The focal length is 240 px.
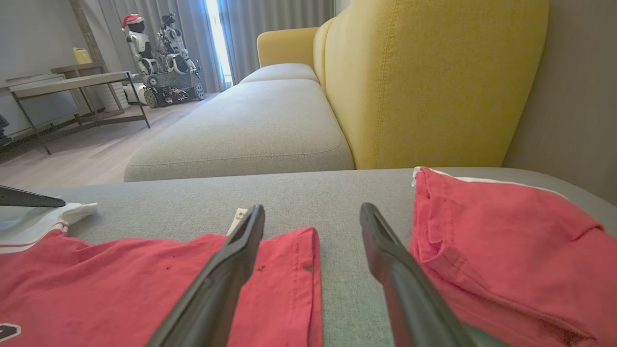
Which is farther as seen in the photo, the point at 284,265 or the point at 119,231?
the point at 119,231

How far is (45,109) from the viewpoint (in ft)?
6.099

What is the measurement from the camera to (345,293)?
0.175 metres

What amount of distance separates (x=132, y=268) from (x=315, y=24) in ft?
12.106

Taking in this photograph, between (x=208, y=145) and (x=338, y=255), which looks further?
(x=208, y=145)

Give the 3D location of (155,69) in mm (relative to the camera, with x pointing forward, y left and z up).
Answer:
(2942, 1937, 1562)

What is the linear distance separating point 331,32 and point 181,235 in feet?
3.691

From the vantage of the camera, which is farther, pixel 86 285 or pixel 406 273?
pixel 86 285

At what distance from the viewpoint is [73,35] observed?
2.402 metres

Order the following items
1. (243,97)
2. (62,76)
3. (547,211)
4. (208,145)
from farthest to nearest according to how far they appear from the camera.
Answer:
(62,76)
(243,97)
(208,145)
(547,211)

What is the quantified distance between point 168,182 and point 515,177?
0.538 meters

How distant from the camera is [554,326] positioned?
0.126m

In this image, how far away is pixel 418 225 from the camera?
189 mm

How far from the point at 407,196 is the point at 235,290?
0.251 m

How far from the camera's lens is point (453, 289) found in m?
0.149

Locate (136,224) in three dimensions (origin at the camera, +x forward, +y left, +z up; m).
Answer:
(0.263, 0.193, -0.036)

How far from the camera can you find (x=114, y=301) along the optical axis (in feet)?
0.565

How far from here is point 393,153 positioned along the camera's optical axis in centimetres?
48.7

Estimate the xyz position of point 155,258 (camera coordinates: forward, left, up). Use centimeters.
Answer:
(19.2, 12.5, -5.4)

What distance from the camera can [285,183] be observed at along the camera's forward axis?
33.6 centimetres

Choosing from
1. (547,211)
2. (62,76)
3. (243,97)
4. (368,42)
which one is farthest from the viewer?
(62,76)

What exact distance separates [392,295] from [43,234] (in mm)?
339

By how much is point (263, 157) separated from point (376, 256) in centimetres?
48.0
